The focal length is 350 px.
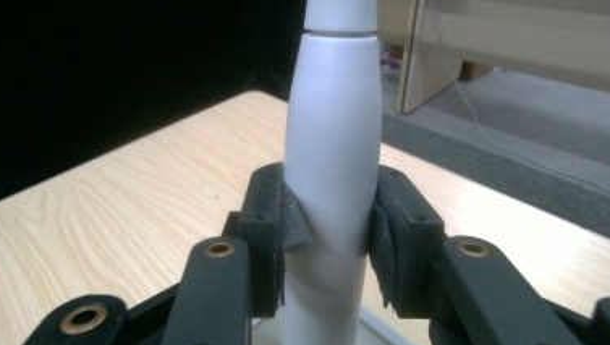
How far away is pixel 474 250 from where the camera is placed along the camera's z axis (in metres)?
0.07

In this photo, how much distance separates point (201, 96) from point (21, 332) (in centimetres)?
45.0

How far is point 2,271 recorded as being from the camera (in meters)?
0.31

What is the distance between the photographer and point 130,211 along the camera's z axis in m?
0.37

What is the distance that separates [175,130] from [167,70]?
140 mm

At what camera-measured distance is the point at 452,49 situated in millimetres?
1508

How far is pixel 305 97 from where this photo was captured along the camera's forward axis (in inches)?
3.29

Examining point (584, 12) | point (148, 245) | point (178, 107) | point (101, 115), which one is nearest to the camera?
point (148, 245)

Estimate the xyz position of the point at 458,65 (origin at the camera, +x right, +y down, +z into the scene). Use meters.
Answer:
(0.865, -0.603, 2.001)

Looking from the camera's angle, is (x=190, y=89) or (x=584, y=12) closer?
(x=190, y=89)

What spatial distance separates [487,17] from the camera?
1353 millimetres

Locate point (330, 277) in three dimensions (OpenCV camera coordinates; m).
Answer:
(0.007, 0.028, 0.094)

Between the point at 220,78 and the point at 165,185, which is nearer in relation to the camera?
the point at 165,185

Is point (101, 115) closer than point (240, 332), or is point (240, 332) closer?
point (240, 332)

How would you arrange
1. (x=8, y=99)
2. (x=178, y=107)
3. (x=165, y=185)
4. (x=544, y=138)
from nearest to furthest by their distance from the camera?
1. (x=165, y=185)
2. (x=8, y=99)
3. (x=178, y=107)
4. (x=544, y=138)

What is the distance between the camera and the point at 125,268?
310 millimetres

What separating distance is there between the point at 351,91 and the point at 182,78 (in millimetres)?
575

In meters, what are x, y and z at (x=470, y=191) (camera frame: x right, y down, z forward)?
(0.174, 0.020, 0.377)

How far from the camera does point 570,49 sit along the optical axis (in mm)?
1242

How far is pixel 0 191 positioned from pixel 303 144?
0.57 metres

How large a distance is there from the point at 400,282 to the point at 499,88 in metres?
2.24

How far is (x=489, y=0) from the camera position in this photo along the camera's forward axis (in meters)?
1.32

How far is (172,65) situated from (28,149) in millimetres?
242
